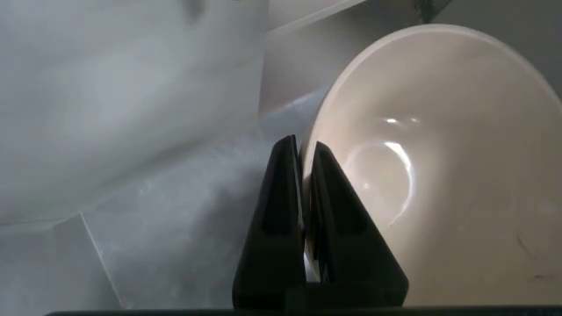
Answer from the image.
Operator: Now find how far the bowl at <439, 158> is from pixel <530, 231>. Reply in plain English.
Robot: My estimate is 2.2 inches.
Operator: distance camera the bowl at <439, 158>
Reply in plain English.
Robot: That's 6.9 inches.
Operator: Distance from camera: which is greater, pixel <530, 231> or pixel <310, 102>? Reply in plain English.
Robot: Looks like pixel <310, 102>.
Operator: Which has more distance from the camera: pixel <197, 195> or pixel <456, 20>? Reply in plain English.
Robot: Pixel <197, 195> is farther.
